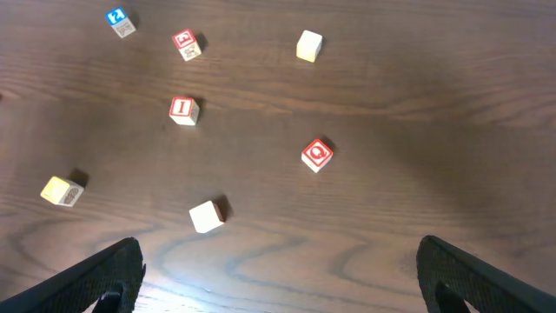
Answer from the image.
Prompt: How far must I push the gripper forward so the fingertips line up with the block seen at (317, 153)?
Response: 26.9 cm.

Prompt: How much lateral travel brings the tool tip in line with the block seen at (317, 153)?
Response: 5.4 cm right.

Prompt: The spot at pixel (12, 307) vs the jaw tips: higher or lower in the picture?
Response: Lower.

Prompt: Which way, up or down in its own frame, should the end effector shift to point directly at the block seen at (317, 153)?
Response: Down.

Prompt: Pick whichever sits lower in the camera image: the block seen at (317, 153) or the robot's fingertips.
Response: The robot's fingertips.

